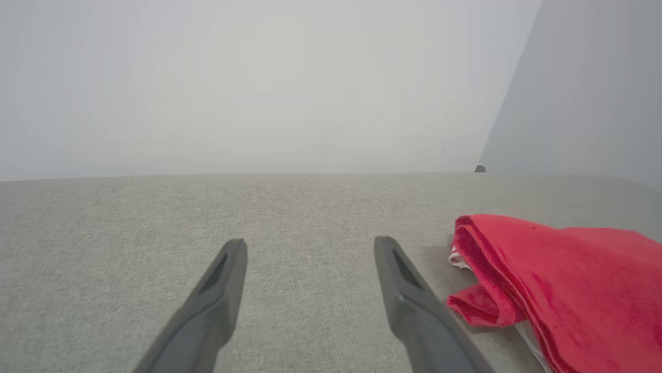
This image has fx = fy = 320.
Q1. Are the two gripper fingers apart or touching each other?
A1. Apart

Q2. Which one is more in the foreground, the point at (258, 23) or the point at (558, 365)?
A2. the point at (558, 365)

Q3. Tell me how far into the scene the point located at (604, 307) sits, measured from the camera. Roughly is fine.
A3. around 8in

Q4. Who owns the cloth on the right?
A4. The photo can't tell

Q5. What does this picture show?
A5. Two grey gripper fingers reach over a grey surface with a bunched red cloth at the right and a pale wall behind.

